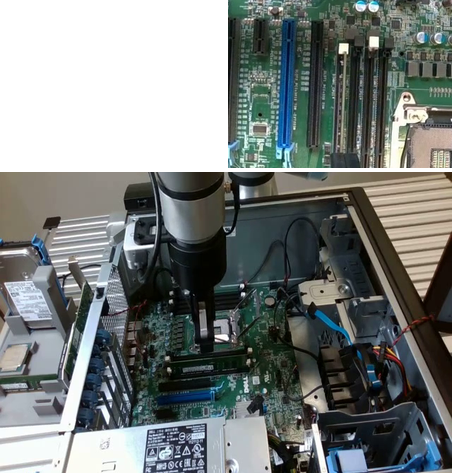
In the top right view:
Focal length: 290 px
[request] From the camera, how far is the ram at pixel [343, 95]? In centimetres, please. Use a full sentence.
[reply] Seen from the camera, the ram at pixel [343, 95] lies at a depth of 21.1 centimetres.
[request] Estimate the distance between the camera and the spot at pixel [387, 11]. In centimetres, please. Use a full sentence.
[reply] In this image, the depth of the spot at pixel [387, 11] is roughly 21.1 centimetres.
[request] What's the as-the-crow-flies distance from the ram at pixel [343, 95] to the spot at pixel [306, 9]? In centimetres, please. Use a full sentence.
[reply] Taking depth into account, the ram at pixel [343, 95] and the spot at pixel [306, 9] are 6.9 centimetres apart.
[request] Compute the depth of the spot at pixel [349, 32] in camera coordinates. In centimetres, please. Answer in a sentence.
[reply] The distance between the camera and the spot at pixel [349, 32] comes out to 20.6 centimetres.
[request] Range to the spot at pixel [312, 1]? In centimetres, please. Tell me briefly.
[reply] The depth of the spot at pixel [312, 1] is 20.6 centimetres.
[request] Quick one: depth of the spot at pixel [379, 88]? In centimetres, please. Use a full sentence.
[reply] The range from the camera to the spot at pixel [379, 88] is 21.0 centimetres.
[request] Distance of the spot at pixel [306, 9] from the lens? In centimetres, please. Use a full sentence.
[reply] From where the picture was taken, the spot at pixel [306, 9] is about 20.6 centimetres away.
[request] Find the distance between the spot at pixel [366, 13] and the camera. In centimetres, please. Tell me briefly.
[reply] The spot at pixel [366, 13] sits 21.0 centimetres from the camera.
